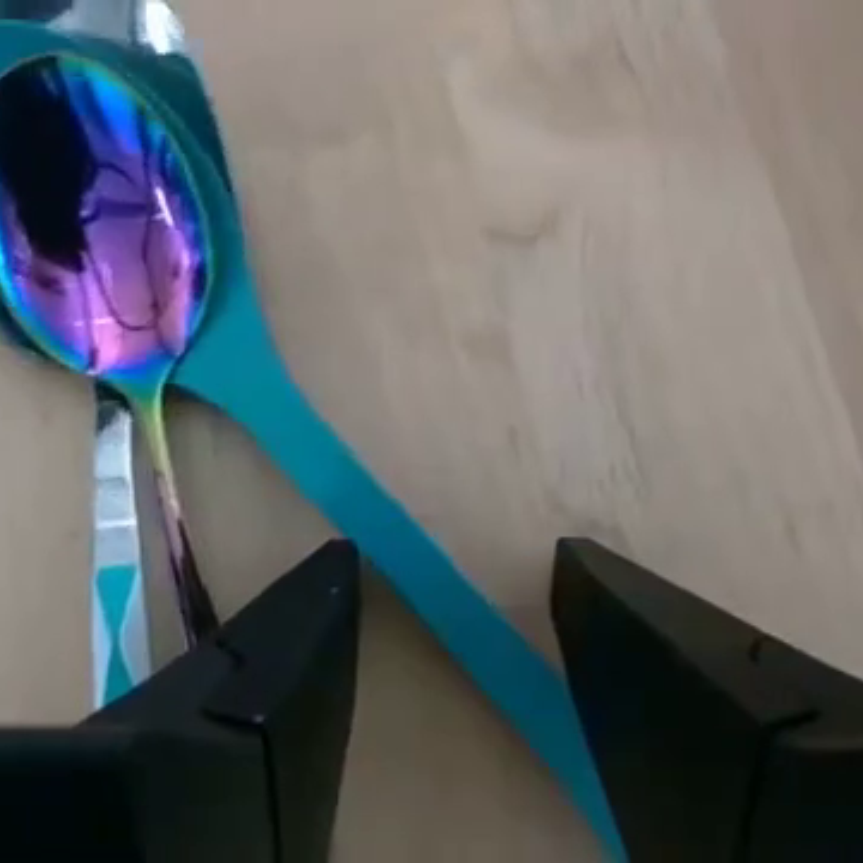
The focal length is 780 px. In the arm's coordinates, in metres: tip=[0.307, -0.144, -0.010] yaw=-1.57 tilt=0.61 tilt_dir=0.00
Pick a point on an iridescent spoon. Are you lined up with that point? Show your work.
Iridescent spoon: at (92, 228)
Where the gripper would land if lowered straight down: (456, 567)
Offset right in the picture ≈ -0.049 m
Offset up in the picture ≈ 0.042 m
Picture right, in the arm's axes = (cos(yaw), sin(yaw)) = (cos(-1.57), sin(-1.57)) = (0.001, -1.000)
Picture up, in the arm's axes = (-sin(yaw), cos(yaw)) = (1.000, 0.001)
Move = offset right × picture right + offset up × picture up = -0.049 × (0.001, -1.000) + 0.042 × (1.000, 0.001) = (0.042, 0.049) m
Target = tip + move = (0.307, -0.144) + (0.042, 0.049) = (0.349, -0.095) m
Length of the move = √(0.042² + 0.049²) = 0.065 m
Lined up (within 0.02 m)? 0.065 ≥ 0.02, so no
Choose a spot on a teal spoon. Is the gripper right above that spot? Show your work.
Teal spoon: at (332, 456)
Where the gripper would land if lowered straight down: (456, 567)
Offset right in the picture ≈ -0.017 m
Offset up in the picture ≈ 0.013 m
Picture right, in the arm's axes = (cos(yaw), sin(yaw)) = (cos(-1.57), sin(-1.57)) = (0.001, -1.000)
Picture up, in the arm's axes = (-sin(yaw), cos(yaw)) = (1.000, 0.001)
Move = offset right × picture right + offset up × picture up = -0.017 × (0.001, -1.000) + 0.013 × (1.000, 0.001) = (0.013, 0.017) m
Target = tip + move = (0.307, -0.144) + (0.013, 0.017) = (0.320, -0.127) m
Length of the move = √(0.013² + 0.017²) = 0.021 m
Lined up (within 0.02 m)? 0.021 ≥ 0.02, so no
